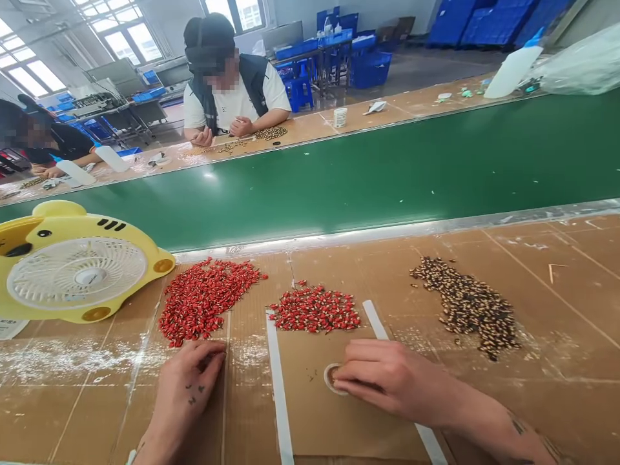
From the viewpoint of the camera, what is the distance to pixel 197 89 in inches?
33.01

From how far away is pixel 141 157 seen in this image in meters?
0.95

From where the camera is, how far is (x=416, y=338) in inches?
13.83

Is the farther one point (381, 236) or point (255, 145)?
point (255, 145)

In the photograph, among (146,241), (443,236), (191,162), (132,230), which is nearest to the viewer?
(132,230)

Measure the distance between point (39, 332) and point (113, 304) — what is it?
0.735 feet

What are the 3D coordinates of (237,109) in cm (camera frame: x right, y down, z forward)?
(-37.6, -85.0, 98.6)

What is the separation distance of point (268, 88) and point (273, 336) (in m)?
1.29

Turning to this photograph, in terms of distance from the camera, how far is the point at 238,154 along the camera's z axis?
819 mm

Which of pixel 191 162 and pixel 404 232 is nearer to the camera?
pixel 404 232

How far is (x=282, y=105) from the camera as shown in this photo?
3.396 feet

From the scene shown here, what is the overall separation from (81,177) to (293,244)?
1196 mm

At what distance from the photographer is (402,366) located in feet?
0.77

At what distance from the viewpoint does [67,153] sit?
0.98 meters

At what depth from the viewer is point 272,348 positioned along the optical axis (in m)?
0.32

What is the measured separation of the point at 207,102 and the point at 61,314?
4.066 feet

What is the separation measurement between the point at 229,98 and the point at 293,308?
126.4 centimetres

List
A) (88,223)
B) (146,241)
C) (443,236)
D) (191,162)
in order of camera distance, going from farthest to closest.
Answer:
1. (191,162)
2. (443,236)
3. (146,241)
4. (88,223)

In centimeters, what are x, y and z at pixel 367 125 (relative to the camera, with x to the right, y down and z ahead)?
(21.4, -56.5, 89.4)

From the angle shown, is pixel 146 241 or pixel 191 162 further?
pixel 191 162

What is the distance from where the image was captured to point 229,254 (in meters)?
0.45

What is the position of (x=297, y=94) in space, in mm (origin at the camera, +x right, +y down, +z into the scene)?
(-200, -2597, 2913)

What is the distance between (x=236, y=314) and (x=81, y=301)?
28.9 cm
